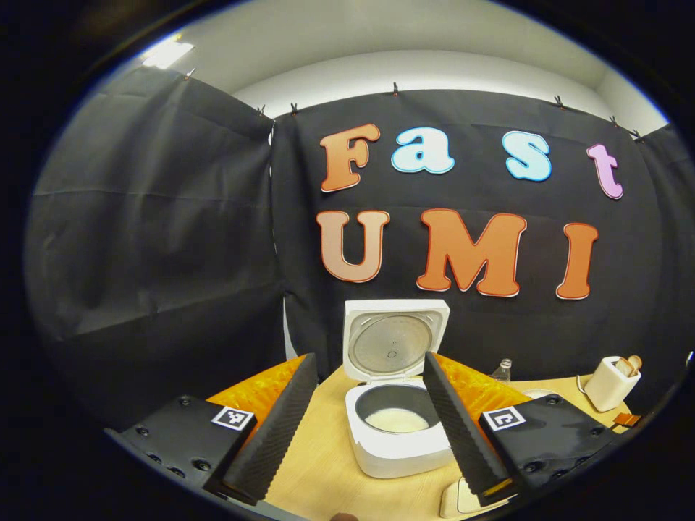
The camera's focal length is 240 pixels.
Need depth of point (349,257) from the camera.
36.5 inches
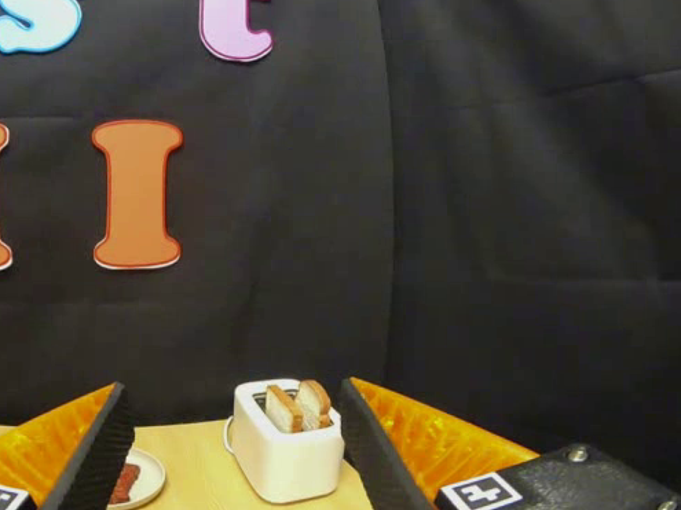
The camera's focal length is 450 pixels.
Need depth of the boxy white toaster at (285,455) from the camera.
20.9 inches
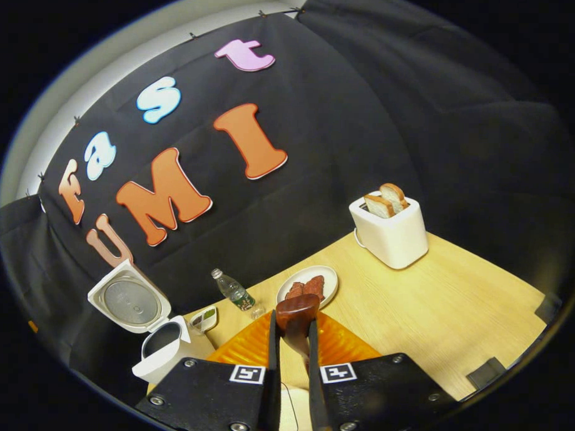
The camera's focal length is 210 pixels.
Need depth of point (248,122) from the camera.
25.0 inches
